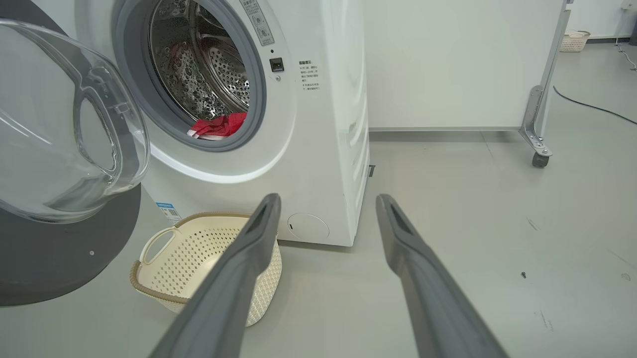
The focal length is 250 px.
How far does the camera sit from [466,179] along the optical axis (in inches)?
29.46

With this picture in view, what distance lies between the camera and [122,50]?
45.3 centimetres

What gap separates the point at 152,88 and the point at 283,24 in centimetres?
34.6

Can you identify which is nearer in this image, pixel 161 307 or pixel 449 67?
pixel 161 307

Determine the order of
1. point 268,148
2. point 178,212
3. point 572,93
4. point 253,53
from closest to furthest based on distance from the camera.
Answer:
point 253,53 → point 268,148 → point 178,212 → point 572,93

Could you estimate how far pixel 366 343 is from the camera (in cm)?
42.4

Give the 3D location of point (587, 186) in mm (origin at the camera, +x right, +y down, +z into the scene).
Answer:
(729, -29, 625)

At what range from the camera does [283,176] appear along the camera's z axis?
19.82 inches

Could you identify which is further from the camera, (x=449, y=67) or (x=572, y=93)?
(x=572, y=93)

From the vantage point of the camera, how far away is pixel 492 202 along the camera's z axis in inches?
25.57

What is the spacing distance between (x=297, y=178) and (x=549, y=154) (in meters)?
0.754

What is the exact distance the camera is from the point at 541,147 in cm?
72.0

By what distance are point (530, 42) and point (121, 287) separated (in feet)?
4.383

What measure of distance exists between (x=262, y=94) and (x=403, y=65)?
59.5 cm

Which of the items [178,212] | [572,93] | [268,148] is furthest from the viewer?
[572,93]

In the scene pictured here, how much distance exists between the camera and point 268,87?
414 mm

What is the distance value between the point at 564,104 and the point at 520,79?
55.4 centimetres

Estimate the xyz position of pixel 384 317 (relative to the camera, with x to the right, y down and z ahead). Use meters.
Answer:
(0.126, 0.226, 0.454)

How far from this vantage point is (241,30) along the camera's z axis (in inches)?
14.66

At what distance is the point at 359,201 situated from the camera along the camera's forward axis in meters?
0.639

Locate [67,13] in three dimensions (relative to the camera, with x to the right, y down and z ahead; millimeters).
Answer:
(-454, -335, 415)

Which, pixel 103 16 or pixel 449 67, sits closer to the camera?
pixel 103 16

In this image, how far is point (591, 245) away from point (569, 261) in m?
0.076
